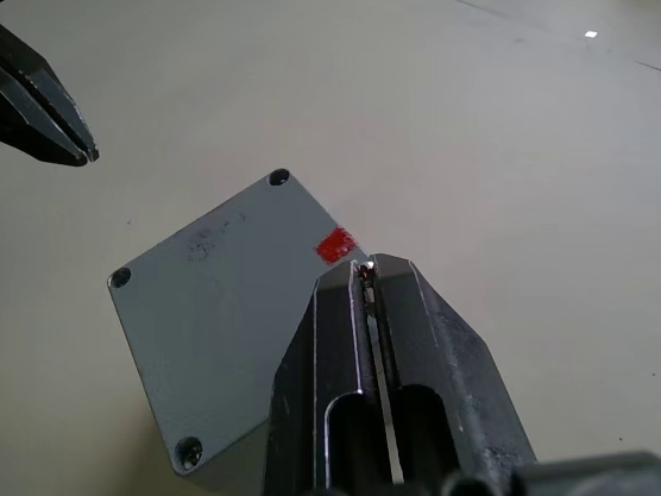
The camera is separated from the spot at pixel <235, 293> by 13 centimeters.
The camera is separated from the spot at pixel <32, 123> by 15 centimeters.
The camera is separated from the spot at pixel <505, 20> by 29 centimeters.
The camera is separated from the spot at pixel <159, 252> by 15 centimeters.
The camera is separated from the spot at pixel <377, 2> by 33 centimeters.
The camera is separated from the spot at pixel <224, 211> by 15 centimeters.
